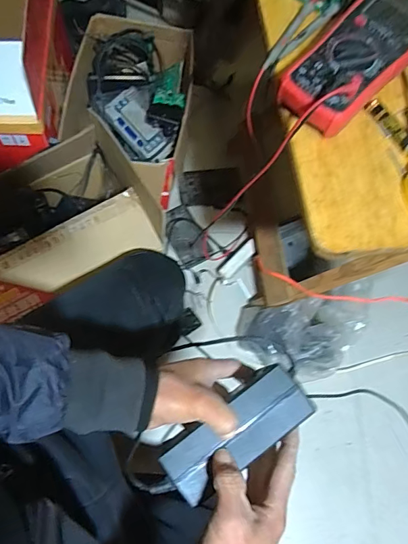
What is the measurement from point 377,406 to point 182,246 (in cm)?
55.3

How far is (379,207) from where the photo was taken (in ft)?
1.568

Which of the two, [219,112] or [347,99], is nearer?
[347,99]

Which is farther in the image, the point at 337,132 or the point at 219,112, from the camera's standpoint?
the point at 219,112

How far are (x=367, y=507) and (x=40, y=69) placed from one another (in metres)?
1.057

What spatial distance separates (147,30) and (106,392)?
3.104 feet

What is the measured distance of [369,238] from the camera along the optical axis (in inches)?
18.33

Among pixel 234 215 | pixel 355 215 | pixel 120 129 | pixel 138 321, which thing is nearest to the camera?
pixel 355 215

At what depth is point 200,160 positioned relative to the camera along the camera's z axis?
114.2 cm

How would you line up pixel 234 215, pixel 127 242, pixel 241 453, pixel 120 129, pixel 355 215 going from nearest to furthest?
pixel 241 453
pixel 355 215
pixel 127 242
pixel 120 129
pixel 234 215

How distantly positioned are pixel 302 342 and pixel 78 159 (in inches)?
21.25

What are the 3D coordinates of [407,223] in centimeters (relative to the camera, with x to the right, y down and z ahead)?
(21.0, -4.9, 47.6)

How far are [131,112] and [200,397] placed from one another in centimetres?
75.5

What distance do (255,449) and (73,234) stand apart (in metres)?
0.452

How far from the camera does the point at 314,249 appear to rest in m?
0.462

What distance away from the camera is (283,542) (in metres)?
0.834

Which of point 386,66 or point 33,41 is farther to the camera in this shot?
point 33,41

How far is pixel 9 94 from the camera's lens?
0.788 metres

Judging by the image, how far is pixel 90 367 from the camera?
1.200 ft

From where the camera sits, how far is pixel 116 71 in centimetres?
103.1

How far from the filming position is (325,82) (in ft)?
1.596

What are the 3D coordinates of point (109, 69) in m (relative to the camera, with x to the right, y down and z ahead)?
(-0.232, -0.481, 1.032)

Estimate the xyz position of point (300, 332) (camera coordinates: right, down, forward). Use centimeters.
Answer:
(18.4, 12.1, 84.3)
